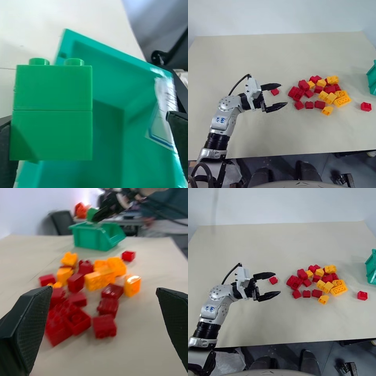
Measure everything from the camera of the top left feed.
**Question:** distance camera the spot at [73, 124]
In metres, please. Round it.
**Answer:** 0.09 m

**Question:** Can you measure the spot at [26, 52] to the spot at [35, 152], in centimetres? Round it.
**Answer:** 26 cm

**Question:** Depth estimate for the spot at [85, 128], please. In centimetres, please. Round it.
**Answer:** 9 cm

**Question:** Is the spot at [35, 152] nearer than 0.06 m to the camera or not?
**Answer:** No

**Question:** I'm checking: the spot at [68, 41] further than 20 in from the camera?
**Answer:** No

